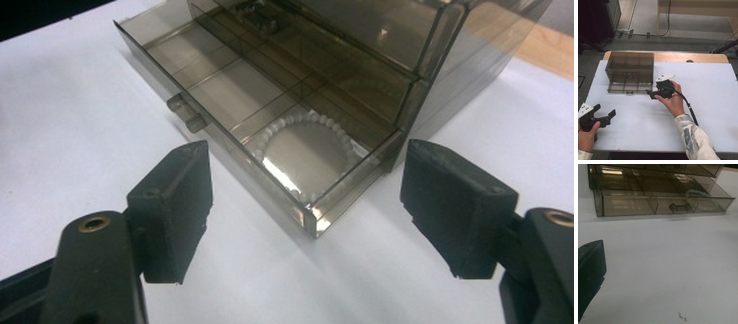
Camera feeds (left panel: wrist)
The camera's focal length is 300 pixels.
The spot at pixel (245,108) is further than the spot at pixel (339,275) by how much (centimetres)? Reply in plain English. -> 6.4 centimetres more distance.
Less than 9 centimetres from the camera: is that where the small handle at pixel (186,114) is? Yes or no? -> No
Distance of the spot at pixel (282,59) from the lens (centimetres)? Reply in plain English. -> Looks like 20.0 centimetres.
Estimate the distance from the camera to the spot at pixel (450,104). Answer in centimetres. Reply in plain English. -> Depth: 16.9 centimetres.
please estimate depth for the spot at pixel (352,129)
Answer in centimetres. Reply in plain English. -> 19.2 centimetres, roughly.
